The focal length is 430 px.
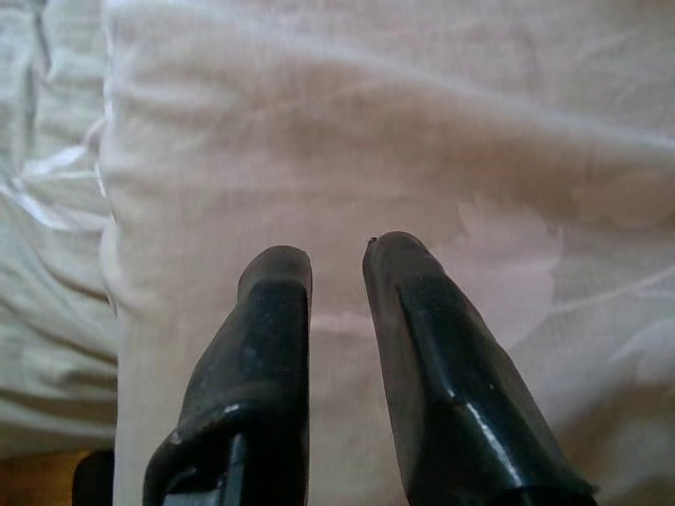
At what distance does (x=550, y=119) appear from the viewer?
149 mm

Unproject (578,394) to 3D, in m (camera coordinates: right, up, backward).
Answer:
(0.079, -0.047, -0.135)

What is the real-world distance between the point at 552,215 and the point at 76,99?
323mm

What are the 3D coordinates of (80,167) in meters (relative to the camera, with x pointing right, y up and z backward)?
(-0.173, 0.056, -0.290)

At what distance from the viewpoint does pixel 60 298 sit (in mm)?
267

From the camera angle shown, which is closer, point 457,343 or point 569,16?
point 457,343

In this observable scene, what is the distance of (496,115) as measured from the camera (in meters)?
0.150

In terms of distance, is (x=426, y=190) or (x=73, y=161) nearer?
(x=426, y=190)

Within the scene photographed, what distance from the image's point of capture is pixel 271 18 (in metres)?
0.164

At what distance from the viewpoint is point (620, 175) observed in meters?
0.145

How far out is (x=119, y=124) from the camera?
17.9 cm

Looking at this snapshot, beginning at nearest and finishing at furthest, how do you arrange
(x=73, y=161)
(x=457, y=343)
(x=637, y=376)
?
(x=457, y=343)
(x=637, y=376)
(x=73, y=161)

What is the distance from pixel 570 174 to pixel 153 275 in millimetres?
161

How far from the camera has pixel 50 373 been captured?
269mm

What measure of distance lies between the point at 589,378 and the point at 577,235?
4.9cm

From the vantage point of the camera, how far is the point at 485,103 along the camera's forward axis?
150 millimetres

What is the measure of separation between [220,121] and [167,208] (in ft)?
0.132

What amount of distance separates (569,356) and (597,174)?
6.4 centimetres

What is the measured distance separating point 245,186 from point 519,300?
0.109 meters

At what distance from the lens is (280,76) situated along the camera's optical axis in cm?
16.0

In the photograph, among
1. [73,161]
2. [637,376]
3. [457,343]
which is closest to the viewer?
[457,343]

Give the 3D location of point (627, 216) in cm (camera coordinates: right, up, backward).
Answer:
(10.4, 1.1, -14.7)

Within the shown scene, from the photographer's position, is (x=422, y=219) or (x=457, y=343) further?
(x=422, y=219)
